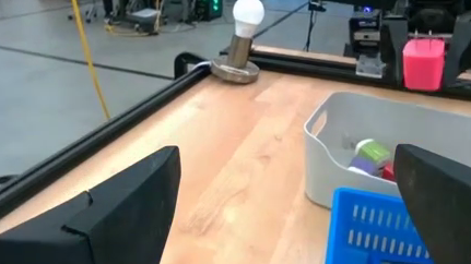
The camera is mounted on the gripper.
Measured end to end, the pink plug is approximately 54 mm.
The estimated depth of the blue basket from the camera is 303 mm.
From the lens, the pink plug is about 341 mm away.
